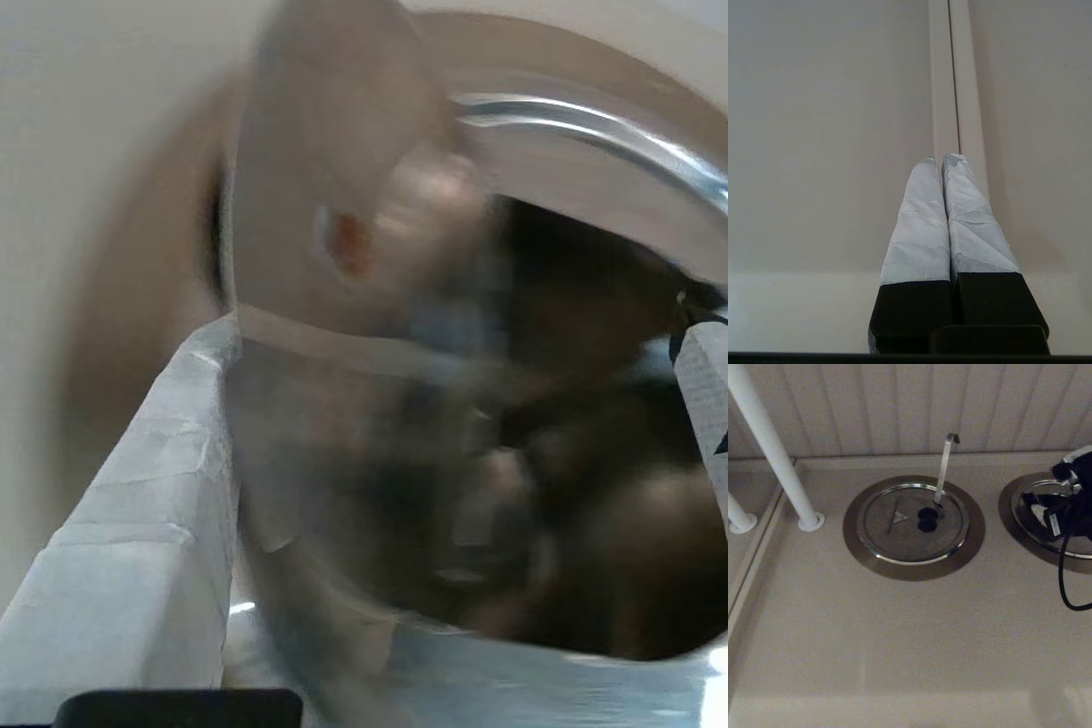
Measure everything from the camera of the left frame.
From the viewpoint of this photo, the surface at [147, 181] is 20.5 cm away.
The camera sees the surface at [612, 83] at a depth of 26.2 cm.
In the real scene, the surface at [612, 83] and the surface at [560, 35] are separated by 2.6 cm, point to point.
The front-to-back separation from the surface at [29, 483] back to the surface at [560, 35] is 9.3 cm.
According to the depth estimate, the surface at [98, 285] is 19.2 cm from the camera.
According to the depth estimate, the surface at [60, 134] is 20.2 cm from the camera.
